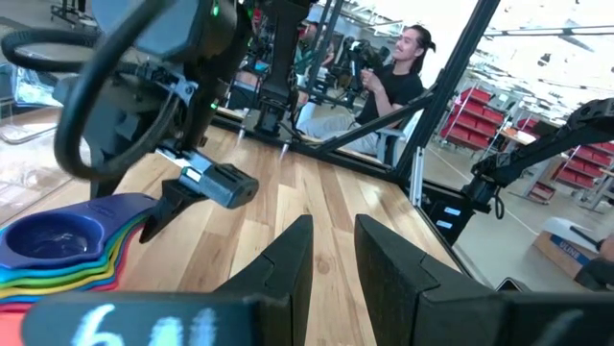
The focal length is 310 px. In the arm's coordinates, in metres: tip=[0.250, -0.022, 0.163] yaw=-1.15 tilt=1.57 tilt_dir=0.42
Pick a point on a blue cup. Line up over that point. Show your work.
Blue cup: pixel (48, 235)
Where the gripper would land: below the picture
Error right in the picture ~ -0.159 m
Error up in the picture ~ 0.085 m
Picture right, in the arm's axes = (cos(yaw), sin(yaw)) = (cos(-1.15), sin(-1.15)) = (0.408, -0.913)
Picture up, in the arm's axes = (-sin(yaw), cos(yaw)) = (0.913, 0.408)
Move = error right * picture right + error up * picture up = -0.159 * (0.408, -0.913) + 0.085 * (0.913, 0.408) = (0.013, 0.180) m
New position = tip + move = (0.250, -0.022) + (0.013, 0.180) = (0.263, 0.158) m
Distance to move = sqrt(0.013**2 + 0.180**2) = 0.180 m
Lined up already (within 0.02 m)? 0.180 >= 0.02, so no
